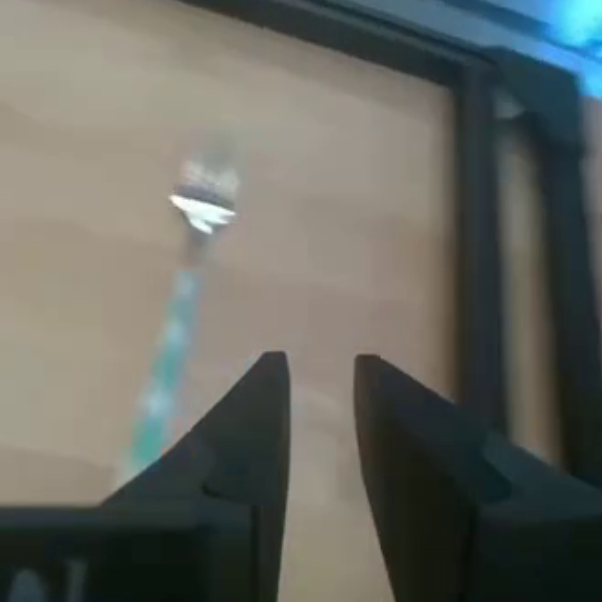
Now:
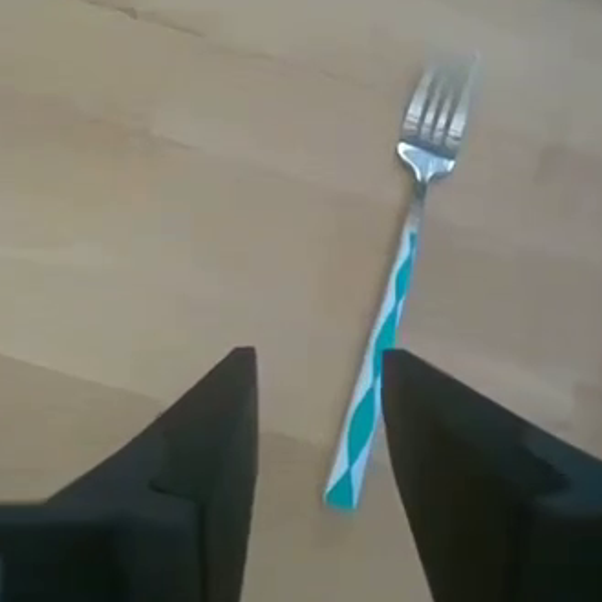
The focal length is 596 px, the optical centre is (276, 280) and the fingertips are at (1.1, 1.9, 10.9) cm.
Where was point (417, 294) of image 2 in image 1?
[203, 323]
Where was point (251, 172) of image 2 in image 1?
[42, 226]
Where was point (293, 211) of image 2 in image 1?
[82, 258]
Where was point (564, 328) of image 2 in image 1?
[329, 343]
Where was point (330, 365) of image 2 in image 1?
[121, 393]
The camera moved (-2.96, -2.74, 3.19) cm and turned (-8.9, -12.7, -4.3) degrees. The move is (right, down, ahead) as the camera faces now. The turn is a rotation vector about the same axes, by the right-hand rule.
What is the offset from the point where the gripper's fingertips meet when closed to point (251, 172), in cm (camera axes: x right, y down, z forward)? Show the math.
Match in image 1: (42, 226)
Lens distortion: small
Corrected for the turn = (42, 226) rotated by (8.9, 12.7, 4.3) degrees = (188, 124)
Disparity in x = 188 - 251 = -63 px
Pixels from centre = 188 - 276 = -88 px
Depth = (focal length × move right - pixels from centre × move ahead) / disparity = (596 × (-2.96) - (-88) × 3.19) / (-63) = (-1764.16 - (-280.72)) / (-63) = -1483.44 / (-63) = 23.5 cm
Right of the camera = (x - centre x) × depth / focal length = (251 - 276) × 23.5 / 596 = -1.0 cm
Down from the camera = (y - centre y) × depth / focal length = (172 - 280) × 23.5 / 596 = -4.3 cm
From the fingertips = (right, down, depth) - fingertips = (-1.0, -4.3, 23.5) - (1.1, 1.9, 10.9) = (-2.1, -6.2, 12.6) cm
Between the fingers? no
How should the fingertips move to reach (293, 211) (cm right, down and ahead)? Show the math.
Match in image 1: (82, 258)
Lens distortion: small
Corrected for the turn = (82, 258) rotated by (8.9, 12.7, 4.3) degrees = (224, 157)
Disparity in x = 224 - 293 = -69 px
Pixels from centre = 224 - 276 = -52 px
Depth = (focal length × move right - pixels from centre × move ahead) / disparity = (596 × (-2.96) - (-52) × 3.19) / (-69) = (-1764.16 - (-165.88)) / (-69) = -1598.28 / (-69) = 23.2 cm
Right of the camera = (x - centre x) × depth / focal length = (293 - 276) × 23.2 / 596 = 0.7 cm
Down from the camera = (y - centre y) × depth / focal length = (211 - 280) × 23.2 / 596 = -2.7 cm
From the fingertips = (right, down, depth) - fingertips = (0.7, -2.7, 23.2) - (1.1, 1.9, 10.9) = (-0.4, -4.6, 12.3) cm
Between the fingers? no
